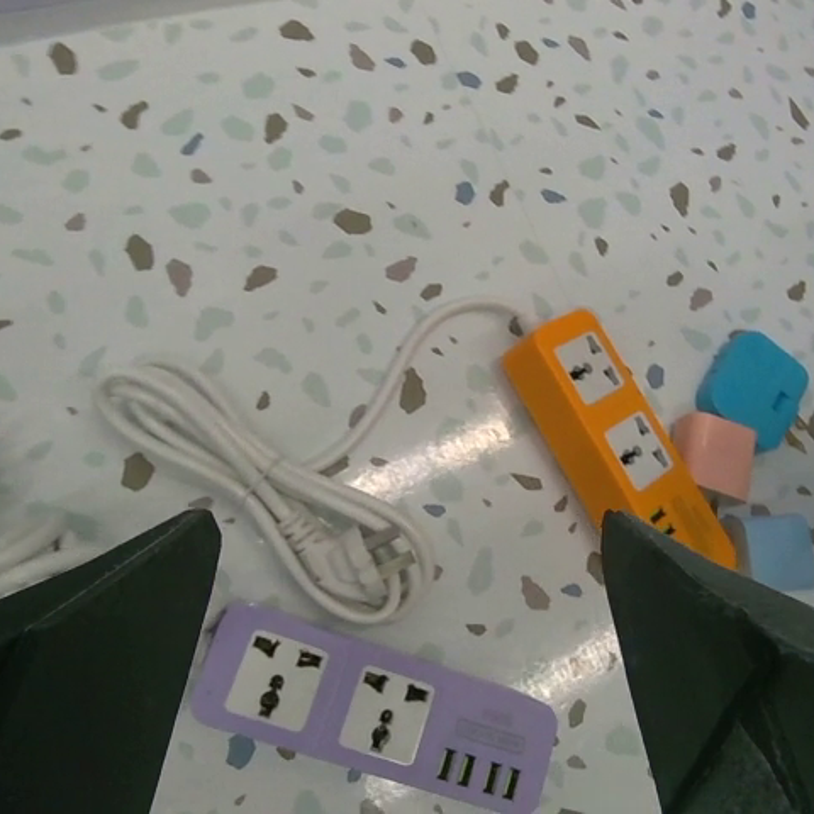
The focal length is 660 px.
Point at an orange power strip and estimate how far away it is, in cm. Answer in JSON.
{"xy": [619, 458], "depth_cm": 33.2}
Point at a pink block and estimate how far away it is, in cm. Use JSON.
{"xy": [716, 448], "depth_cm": 36.1}
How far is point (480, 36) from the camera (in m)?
0.423
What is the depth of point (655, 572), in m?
0.112
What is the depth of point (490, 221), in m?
0.391
